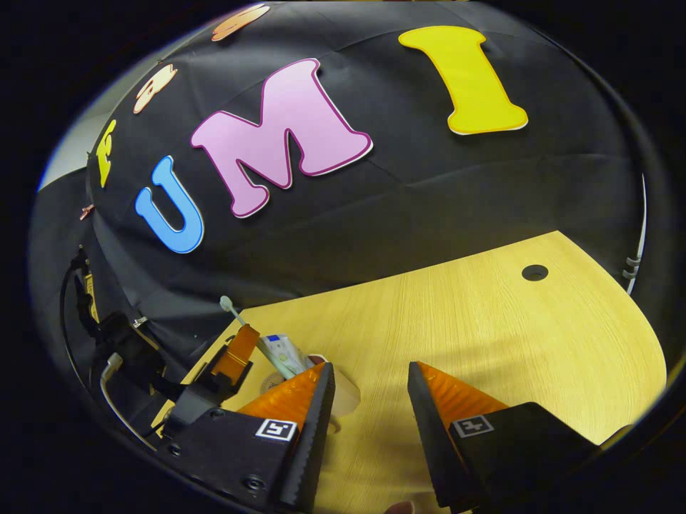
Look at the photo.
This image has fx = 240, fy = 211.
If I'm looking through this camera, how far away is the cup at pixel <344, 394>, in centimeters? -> 25.6 cm
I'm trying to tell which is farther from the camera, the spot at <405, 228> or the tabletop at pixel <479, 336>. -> the spot at <405, 228>
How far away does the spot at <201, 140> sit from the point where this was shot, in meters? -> 0.415 m
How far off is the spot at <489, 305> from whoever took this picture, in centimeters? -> 31.7 cm
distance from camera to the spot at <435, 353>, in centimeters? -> 29.3 cm
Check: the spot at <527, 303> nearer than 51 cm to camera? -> yes
